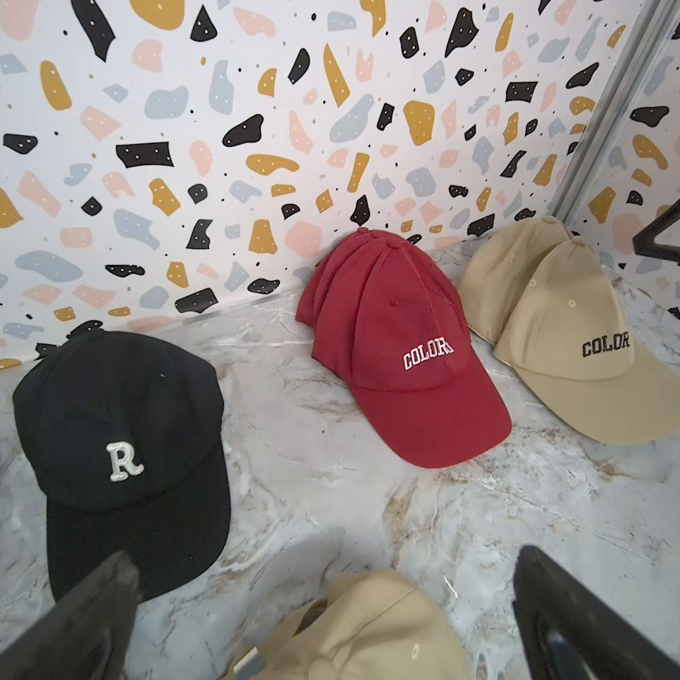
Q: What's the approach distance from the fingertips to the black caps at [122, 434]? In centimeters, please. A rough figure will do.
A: 20 centimeters
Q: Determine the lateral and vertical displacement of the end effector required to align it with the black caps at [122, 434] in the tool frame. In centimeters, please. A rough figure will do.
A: Left: 17 centimeters, down: 12 centimeters
